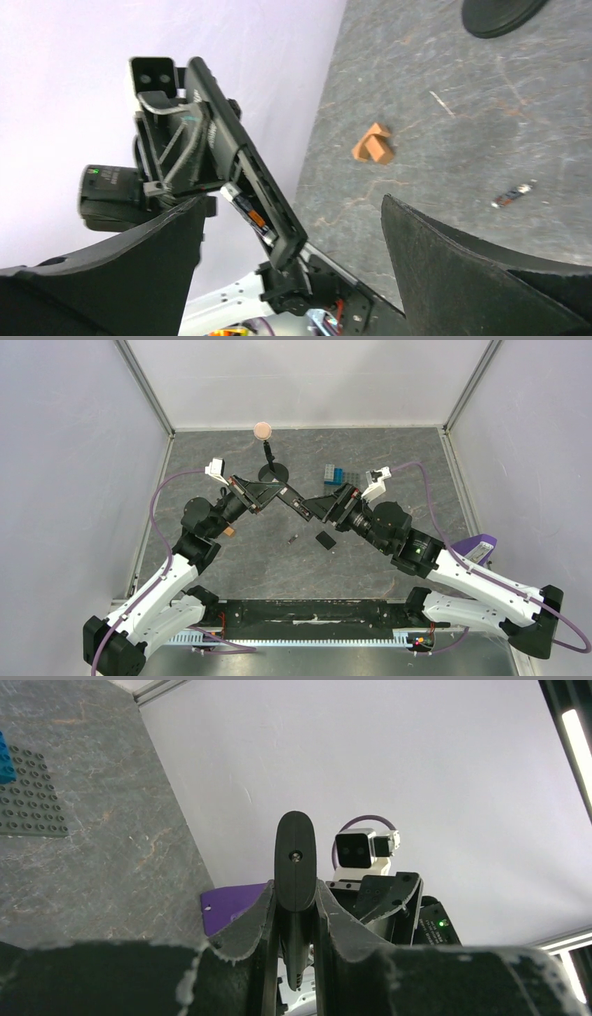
### Tell which is farther away: the point at [517, 747] or the remote control at [294, 858].
1. the point at [517, 747]
2. the remote control at [294, 858]
1

### What's the straight distance from the remote control at [294, 858] over to the point at [141, 869]?
1. 0.280 m
2. 0.538 m
3. 1.987 m
4. 1.034 m
2

### What's the straight distance from the point at [244, 809] over to the point at [317, 905]?
1. 0.752 m
2. 0.217 m
3. 0.404 m
1

